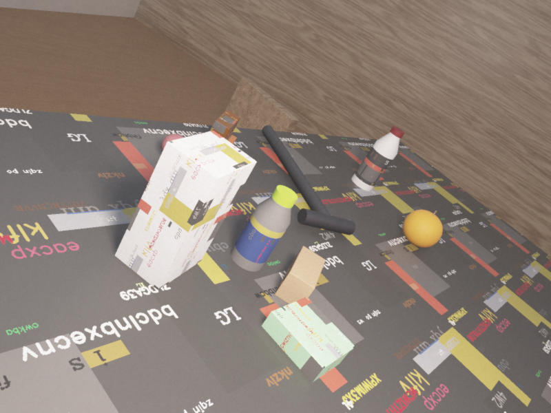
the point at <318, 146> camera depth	124.2 cm.
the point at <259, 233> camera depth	63.5 cm.
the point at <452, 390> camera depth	67.1 cm.
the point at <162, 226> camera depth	52.0 cm.
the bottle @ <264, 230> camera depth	63.2 cm.
